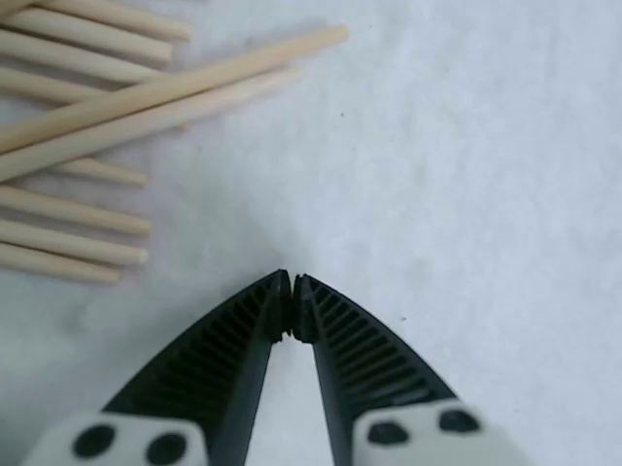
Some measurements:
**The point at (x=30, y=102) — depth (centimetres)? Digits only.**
11.9

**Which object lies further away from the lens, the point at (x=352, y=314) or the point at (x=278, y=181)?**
point at (x=278, y=181)

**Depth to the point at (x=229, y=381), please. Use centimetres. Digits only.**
9.0

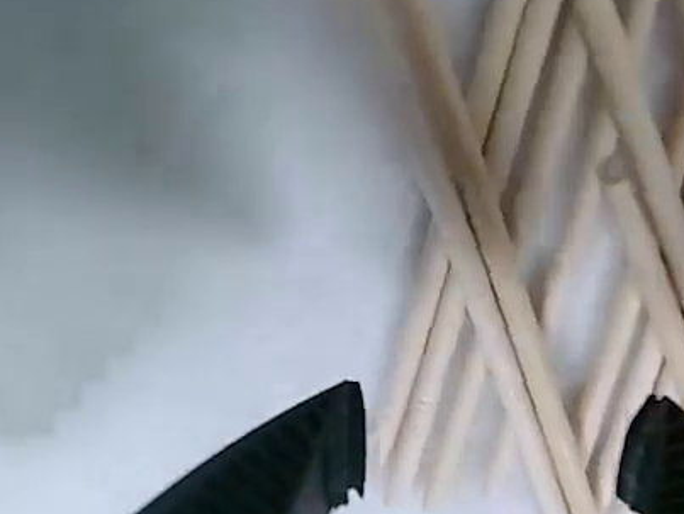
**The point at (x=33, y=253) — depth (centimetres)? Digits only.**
13.8

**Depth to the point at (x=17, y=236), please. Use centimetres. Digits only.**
13.7

